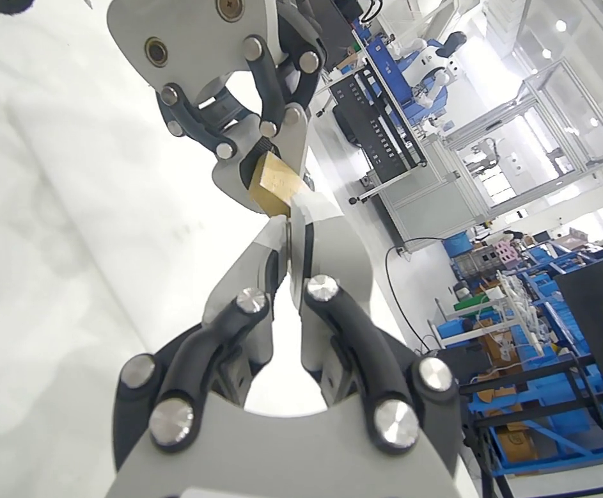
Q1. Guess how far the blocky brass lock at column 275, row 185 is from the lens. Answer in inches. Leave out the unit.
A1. 5.6

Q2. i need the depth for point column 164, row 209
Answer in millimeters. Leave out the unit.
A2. 268

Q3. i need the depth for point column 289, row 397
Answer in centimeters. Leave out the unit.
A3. 30.8

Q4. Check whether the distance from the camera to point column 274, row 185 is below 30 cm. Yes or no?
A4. Yes.

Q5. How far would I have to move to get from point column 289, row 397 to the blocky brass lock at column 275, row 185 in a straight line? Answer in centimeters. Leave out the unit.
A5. 23.9

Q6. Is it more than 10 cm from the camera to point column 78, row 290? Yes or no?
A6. Yes.

